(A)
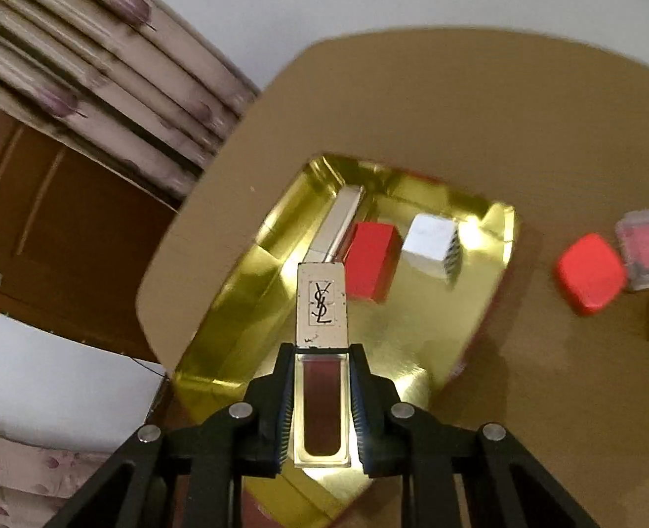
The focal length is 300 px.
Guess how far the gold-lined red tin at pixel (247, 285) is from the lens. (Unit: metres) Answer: Around 0.266 metres.
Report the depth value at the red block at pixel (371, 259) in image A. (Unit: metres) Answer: I'd estimate 0.226 metres.
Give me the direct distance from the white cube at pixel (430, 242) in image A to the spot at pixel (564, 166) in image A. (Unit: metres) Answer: It comes to 0.145 metres.
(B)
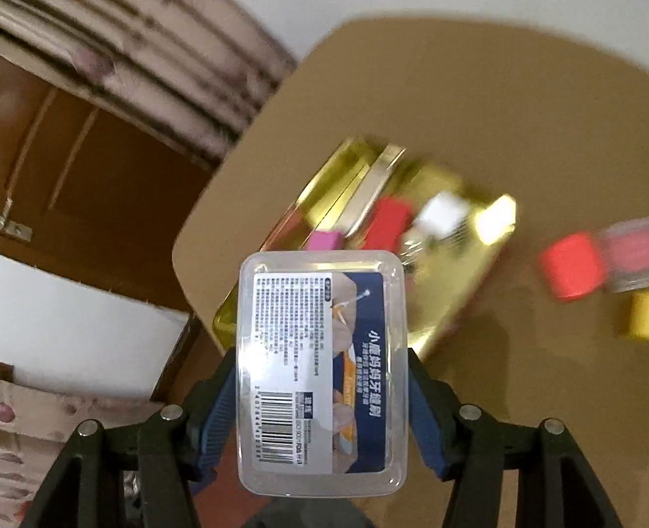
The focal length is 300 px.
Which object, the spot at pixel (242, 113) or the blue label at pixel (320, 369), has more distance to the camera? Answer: the spot at pixel (242, 113)
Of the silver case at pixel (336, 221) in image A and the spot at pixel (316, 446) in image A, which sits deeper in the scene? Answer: The silver case at pixel (336, 221) in image A.
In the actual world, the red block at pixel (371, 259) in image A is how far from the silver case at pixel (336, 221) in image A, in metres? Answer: About 0.049 metres.
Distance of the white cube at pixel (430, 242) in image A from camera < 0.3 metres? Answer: Yes
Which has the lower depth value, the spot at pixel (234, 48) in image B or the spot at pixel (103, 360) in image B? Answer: Pretty sure it's the spot at pixel (234, 48) in image B.
